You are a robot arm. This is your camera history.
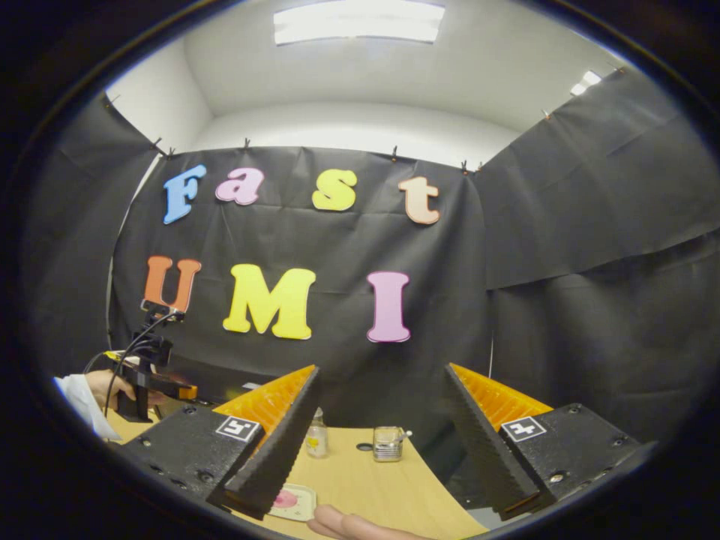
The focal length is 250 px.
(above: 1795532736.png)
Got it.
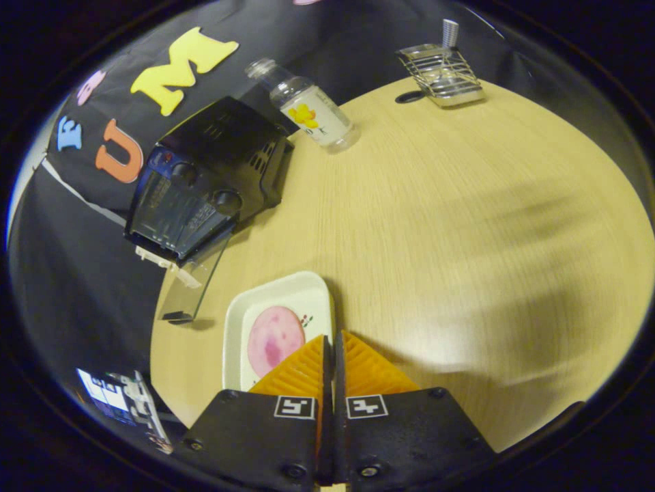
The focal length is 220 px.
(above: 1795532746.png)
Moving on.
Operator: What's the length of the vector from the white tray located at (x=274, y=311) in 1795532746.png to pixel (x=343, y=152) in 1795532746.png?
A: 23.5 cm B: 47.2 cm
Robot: A
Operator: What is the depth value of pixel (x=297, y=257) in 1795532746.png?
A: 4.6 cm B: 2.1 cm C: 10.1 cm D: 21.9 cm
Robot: D
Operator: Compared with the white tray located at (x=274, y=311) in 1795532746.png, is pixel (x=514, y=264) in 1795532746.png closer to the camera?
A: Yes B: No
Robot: A
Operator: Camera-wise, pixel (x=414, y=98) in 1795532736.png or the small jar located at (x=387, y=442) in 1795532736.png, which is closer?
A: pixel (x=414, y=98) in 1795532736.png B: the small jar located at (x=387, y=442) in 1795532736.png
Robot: B
